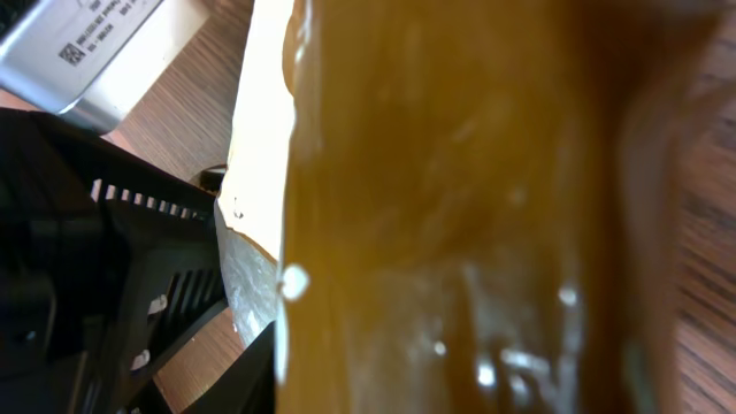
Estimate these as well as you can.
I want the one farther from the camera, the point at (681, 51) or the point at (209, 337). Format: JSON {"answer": "point at (209, 337)"}
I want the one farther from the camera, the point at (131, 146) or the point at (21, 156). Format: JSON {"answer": "point at (131, 146)"}
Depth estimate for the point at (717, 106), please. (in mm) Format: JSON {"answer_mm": 82}
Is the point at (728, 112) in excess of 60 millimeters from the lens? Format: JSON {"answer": true}
